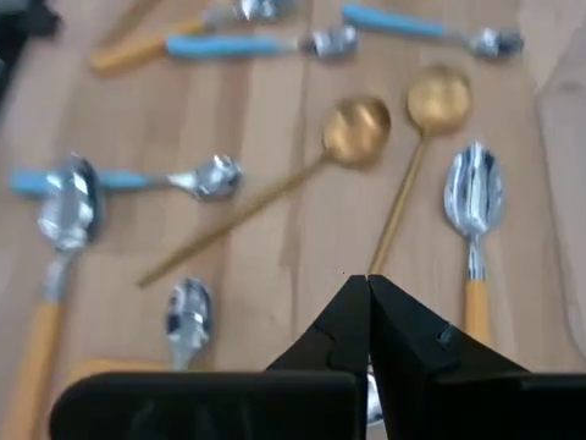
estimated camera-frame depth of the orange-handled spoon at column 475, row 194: 25.5 centimetres
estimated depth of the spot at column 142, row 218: 28.1 centimetres
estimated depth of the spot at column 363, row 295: 8.9 centimetres
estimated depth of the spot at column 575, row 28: 32.1 centimetres
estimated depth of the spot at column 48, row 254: 27.5 centimetres
